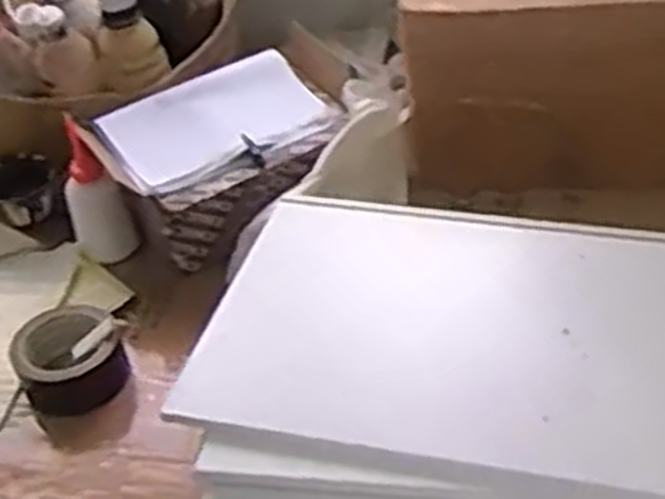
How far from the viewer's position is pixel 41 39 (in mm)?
1098

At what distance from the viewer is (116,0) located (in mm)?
1097

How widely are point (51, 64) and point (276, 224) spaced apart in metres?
0.294

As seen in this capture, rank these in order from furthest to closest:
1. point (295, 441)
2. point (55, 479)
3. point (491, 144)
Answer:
point (491, 144), point (55, 479), point (295, 441)

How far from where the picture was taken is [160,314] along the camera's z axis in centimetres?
106.6

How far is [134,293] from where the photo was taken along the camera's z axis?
1085 millimetres

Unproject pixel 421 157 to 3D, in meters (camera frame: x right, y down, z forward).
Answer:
(0.094, -0.096, 1.107)

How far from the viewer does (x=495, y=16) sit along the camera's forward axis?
1.006 m

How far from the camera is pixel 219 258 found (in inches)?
42.34

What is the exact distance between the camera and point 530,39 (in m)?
1.017

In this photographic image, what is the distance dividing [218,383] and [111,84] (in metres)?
0.400

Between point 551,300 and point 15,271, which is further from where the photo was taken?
point 15,271

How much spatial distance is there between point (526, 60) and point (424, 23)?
105 millimetres

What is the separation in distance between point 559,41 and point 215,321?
0.423m

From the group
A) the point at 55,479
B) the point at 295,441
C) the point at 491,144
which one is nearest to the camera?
the point at 295,441

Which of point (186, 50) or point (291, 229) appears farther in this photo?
point (186, 50)

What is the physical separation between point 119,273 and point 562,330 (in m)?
0.481

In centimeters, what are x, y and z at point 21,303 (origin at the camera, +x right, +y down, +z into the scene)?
(-30.9, 5.6, 108.7)

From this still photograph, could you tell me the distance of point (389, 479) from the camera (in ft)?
2.601

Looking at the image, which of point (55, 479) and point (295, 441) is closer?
point (295, 441)

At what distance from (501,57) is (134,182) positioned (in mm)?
373

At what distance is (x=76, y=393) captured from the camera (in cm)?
98.3

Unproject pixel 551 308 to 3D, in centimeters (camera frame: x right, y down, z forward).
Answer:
(18.0, 4.8, 86.0)
